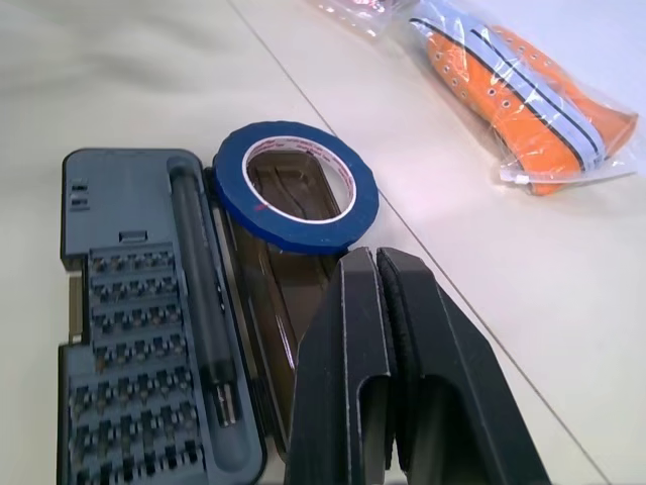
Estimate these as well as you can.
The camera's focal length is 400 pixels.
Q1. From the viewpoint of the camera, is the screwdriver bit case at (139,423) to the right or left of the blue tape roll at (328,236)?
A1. Left.

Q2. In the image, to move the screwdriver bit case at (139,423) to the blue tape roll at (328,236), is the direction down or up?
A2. Up.

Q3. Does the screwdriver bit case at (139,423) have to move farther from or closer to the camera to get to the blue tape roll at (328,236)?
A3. Farther.

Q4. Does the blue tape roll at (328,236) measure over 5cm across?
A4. Yes.

